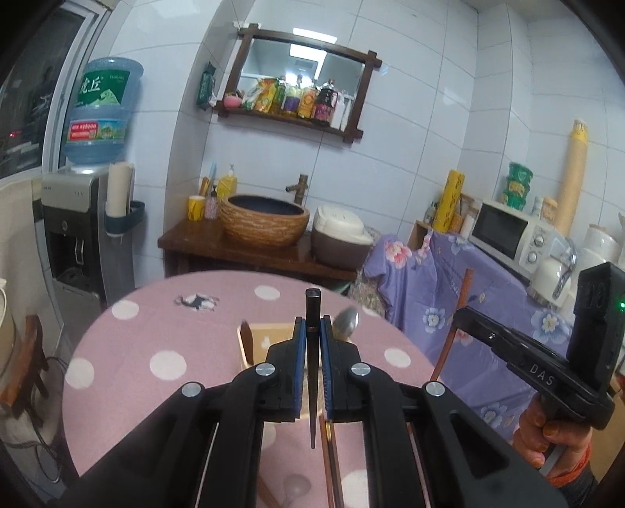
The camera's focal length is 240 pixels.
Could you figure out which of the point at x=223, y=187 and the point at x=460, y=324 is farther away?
point at x=223, y=187
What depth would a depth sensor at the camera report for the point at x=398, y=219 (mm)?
1377
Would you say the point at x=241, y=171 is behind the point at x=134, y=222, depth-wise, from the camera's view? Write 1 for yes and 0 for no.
1
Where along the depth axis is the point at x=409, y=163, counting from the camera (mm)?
1235
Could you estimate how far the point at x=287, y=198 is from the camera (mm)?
1237
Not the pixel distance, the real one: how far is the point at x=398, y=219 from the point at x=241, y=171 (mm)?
941
